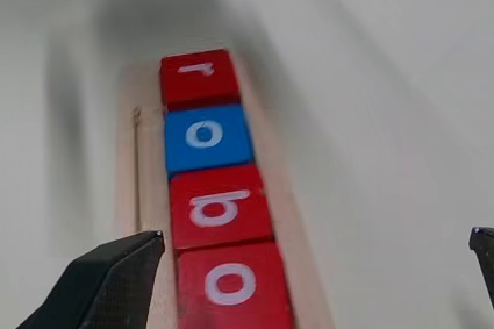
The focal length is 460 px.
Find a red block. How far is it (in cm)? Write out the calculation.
Location: (234, 298)
Edges: (179, 307), (287, 295)
Apparent size = √((287 − 179)² + (307 − 295)²) = 109 px
Real size ≈ 3.2 cm
Depth = focal length × real size / apparent size = 460 × 3.2 / 109 = 13.5 cm
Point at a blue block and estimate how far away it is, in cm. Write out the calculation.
Location: (207, 137)
Edges: (165, 145), (248, 130)
Apparent size = √((248 − 165)² + (145 − 130)²) = 84 px
Real size ≈ 3.1 cm
Depth = focal length × real size / apparent size = 460 × 3.1 / 84 = 17.0 cm
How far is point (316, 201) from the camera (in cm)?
16.9
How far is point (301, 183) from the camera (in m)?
0.174
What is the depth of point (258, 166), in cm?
16.9
